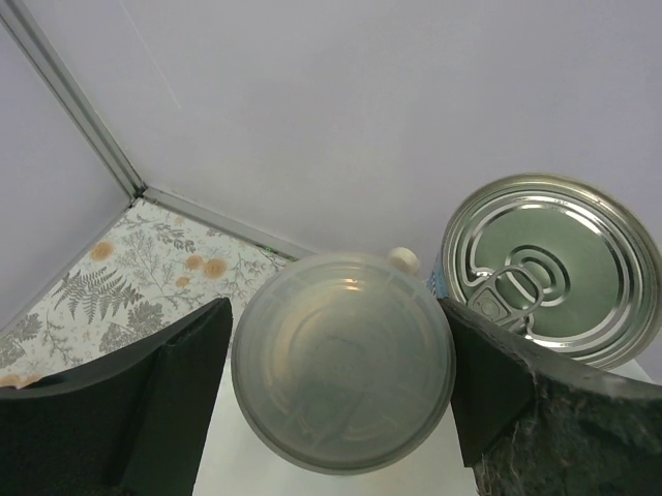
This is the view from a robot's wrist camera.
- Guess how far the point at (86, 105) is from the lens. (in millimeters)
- Around 643 mm.
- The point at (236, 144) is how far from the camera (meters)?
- The point at (236, 144) sits about 0.540 m away.
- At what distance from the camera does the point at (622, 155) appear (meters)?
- The point at (622, 155) sits about 0.314 m away.
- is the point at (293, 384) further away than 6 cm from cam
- Yes
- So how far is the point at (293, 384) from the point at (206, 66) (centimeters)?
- It comes to 43.8 cm.
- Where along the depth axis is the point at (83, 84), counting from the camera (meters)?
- 0.606 m from the camera.
